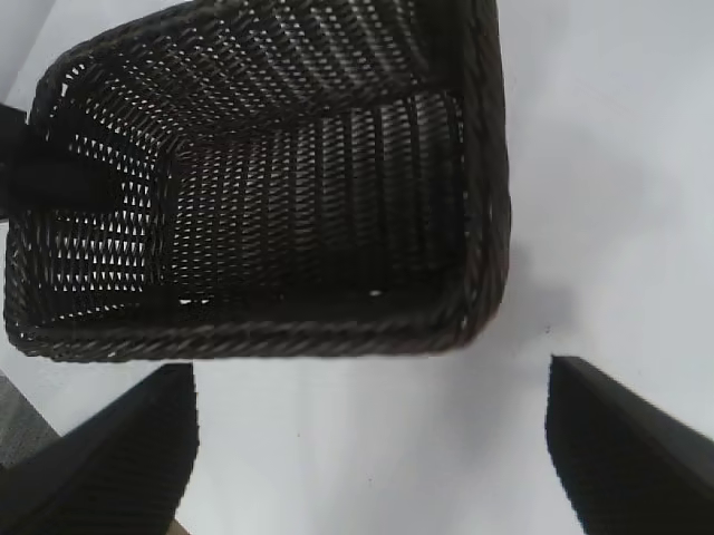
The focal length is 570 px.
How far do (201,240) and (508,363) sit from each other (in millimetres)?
223

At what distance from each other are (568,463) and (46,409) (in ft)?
1.68

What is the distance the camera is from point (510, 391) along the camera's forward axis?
319mm

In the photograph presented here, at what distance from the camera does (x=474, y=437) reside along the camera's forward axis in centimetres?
32.0

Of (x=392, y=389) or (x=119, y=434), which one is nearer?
(x=119, y=434)

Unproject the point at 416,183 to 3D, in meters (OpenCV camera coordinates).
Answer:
(0.034, -0.045, 0.352)

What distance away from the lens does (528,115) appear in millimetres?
363

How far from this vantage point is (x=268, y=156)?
41.0 centimetres

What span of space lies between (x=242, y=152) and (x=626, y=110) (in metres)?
0.26

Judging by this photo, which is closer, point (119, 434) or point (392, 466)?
point (119, 434)

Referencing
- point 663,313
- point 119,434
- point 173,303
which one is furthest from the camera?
point 173,303

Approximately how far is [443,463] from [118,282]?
0.24 m

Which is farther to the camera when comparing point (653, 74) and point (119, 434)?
point (653, 74)

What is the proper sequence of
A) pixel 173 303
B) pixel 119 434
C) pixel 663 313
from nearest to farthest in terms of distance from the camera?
pixel 119 434 → pixel 663 313 → pixel 173 303

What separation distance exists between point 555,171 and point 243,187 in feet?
0.69

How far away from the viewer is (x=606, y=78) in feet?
1.14

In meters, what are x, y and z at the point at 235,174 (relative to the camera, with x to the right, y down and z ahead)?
(-0.091, -0.059, 0.418)

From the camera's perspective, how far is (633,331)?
30.2 centimetres

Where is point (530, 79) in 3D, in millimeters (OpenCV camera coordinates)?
(109, -113, 369)

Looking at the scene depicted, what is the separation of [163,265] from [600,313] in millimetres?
284

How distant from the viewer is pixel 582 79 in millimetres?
355

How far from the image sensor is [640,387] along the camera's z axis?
0.962 feet

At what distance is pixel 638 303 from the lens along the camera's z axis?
30.5 centimetres
